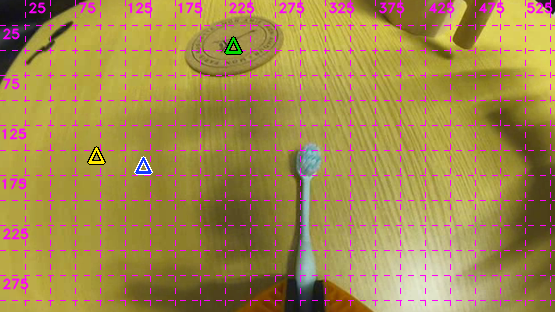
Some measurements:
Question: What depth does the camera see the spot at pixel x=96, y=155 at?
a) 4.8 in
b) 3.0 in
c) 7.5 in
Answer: c) 7.5 in

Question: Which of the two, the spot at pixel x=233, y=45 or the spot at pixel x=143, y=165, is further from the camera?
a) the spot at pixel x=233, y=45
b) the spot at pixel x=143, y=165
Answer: a) the spot at pixel x=233, y=45

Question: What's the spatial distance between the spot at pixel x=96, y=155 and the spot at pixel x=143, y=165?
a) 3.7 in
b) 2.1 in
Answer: b) 2.1 in

